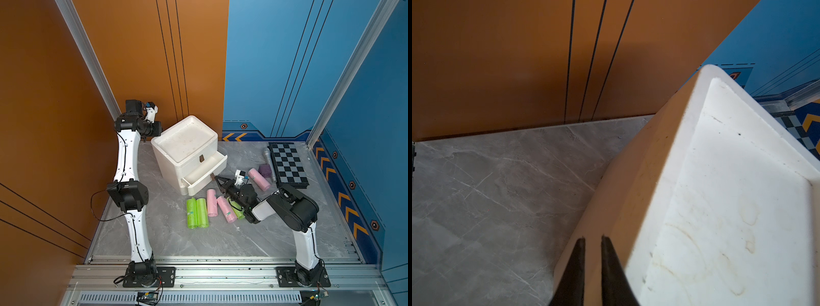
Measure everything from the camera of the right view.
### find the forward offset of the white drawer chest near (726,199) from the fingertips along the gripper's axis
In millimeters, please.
51 mm

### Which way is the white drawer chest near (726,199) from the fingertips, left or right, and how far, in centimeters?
Right by 11.3 cm

